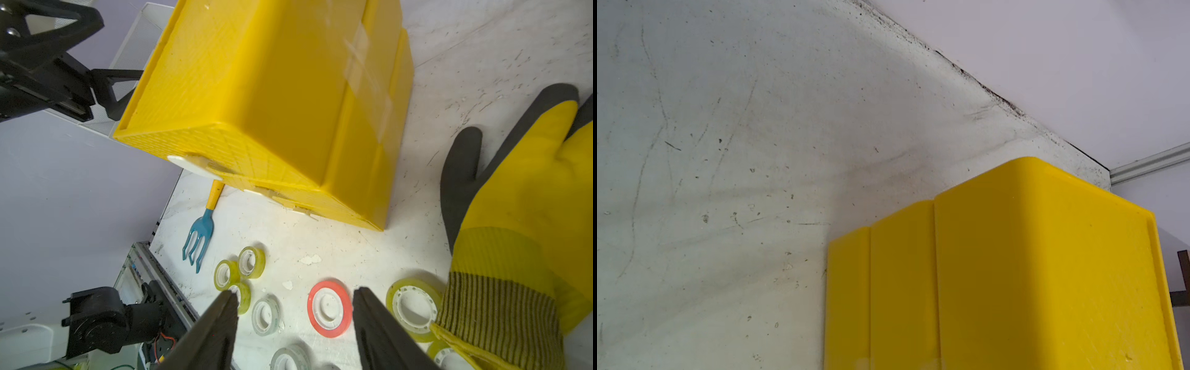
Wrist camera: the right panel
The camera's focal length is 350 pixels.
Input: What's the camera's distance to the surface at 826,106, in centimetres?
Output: 38.9 centimetres
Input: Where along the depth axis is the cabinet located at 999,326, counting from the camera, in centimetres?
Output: 16.7 centimetres
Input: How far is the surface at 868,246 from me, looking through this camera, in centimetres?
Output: 27.5 centimetres
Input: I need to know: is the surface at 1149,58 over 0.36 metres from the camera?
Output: yep
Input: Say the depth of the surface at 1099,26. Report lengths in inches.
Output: 17.9 inches
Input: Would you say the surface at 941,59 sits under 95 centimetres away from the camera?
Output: yep
